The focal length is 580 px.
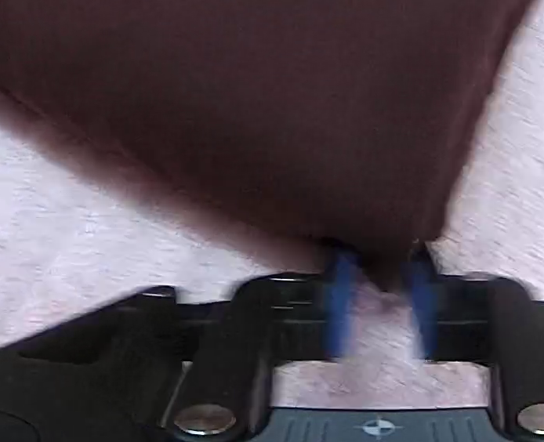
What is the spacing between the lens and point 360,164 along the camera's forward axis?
145mm

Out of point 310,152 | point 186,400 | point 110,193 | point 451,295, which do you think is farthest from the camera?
point 110,193

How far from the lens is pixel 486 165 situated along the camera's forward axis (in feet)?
0.579

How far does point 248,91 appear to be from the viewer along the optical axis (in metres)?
0.153

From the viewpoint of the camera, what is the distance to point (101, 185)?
185 millimetres

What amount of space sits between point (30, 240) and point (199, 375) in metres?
0.126

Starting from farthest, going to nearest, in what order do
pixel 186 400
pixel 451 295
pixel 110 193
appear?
pixel 110 193
pixel 451 295
pixel 186 400

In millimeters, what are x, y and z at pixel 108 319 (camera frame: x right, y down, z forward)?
(-26, 16, 88)

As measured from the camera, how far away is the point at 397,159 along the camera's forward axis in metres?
0.143

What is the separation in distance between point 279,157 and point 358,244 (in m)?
0.030

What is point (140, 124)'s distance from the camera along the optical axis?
161 mm

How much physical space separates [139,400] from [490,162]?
0.464 feet

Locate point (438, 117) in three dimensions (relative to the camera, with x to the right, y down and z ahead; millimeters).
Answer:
(42, -26, 141)

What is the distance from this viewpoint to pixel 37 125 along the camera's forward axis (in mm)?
196

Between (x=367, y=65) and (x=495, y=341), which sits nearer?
(x=495, y=341)

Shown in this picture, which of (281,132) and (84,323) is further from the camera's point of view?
(281,132)

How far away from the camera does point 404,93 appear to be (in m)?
0.147

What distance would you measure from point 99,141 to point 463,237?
113 millimetres

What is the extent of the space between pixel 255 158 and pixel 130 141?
0.040 m

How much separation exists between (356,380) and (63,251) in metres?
0.095

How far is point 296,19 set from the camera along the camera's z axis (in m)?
0.161

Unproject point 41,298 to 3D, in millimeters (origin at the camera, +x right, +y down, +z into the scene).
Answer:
(-72, 26, 171)

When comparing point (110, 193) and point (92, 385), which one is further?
point (110, 193)
